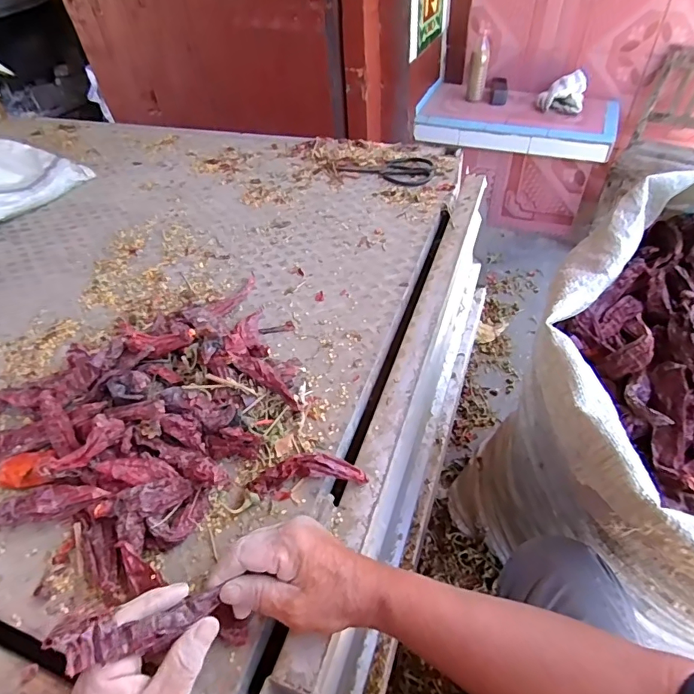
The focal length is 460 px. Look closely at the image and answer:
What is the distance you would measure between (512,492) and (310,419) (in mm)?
519

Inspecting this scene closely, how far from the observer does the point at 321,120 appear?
1.462 meters

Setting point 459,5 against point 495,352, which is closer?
point 495,352

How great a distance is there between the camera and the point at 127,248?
0.753 meters

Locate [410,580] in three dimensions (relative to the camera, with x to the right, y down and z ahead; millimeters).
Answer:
(48, 178, 351)

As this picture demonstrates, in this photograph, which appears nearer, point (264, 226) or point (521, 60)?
point (264, 226)

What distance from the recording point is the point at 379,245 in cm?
71.6

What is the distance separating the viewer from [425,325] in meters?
0.612

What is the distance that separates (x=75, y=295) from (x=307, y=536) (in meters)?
0.542

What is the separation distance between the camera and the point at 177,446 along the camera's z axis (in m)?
0.453

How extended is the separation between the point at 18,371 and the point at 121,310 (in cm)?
14.3

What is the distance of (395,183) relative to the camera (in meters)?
0.837

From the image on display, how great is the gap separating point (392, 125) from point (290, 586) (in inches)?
55.61

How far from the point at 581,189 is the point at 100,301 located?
4.307ft

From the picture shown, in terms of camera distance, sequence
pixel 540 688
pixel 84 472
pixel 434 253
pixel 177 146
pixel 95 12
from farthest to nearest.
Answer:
pixel 95 12 > pixel 177 146 > pixel 434 253 > pixel 84 472 > pixel 540 688

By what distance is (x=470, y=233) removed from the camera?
916 mm

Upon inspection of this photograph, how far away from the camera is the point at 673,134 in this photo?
1226 millimetres

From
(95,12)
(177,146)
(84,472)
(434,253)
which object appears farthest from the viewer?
(95,12)

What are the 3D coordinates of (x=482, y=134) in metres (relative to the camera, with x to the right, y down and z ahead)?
(0.405, -0.633, 1.378)

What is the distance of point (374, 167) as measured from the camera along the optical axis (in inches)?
34.53

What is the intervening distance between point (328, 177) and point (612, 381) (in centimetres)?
59.6

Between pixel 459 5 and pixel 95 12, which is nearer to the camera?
pixel 459 5

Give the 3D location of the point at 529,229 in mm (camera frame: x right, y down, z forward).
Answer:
(604, -390, 1529)
